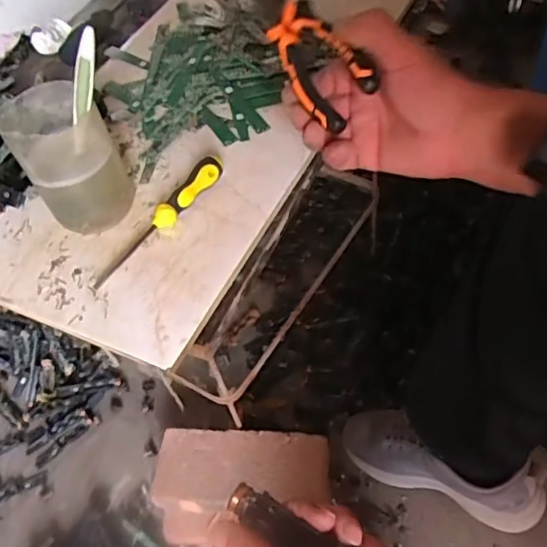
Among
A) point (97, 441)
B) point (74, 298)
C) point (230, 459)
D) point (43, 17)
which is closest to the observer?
point (74, 298)

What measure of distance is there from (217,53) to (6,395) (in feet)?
2.066

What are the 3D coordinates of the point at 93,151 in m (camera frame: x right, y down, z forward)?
(-0.142, -0.095, 0.460)

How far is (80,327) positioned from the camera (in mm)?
442

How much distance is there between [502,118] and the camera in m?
0.360

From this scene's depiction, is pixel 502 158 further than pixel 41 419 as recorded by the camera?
No

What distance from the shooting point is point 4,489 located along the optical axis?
2.662 ft

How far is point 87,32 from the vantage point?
39.6 cm

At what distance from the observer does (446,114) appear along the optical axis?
367mm

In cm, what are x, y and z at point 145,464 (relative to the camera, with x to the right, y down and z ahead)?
(-18.7, 28.1, 81.8)

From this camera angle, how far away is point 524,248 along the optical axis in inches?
16.45

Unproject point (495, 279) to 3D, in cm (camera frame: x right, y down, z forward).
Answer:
(17.2, 0.5, 43.9)

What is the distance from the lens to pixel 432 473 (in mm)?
684

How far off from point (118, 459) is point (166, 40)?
571mm

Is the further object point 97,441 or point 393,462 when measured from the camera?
point 97,441

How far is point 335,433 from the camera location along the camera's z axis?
0.807 meters

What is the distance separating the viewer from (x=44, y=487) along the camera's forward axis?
2.647ft

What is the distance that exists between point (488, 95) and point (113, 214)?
31.2 cm

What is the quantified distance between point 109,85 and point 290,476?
502mm

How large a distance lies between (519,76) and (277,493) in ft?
3.350

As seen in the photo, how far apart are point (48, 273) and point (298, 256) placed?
57.9 cm

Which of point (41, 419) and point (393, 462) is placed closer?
point (393, 462)

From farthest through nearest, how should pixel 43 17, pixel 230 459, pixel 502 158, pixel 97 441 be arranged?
pixel 43 17 → pixel 97 441 → pixel 230 459 → pixel 502 158
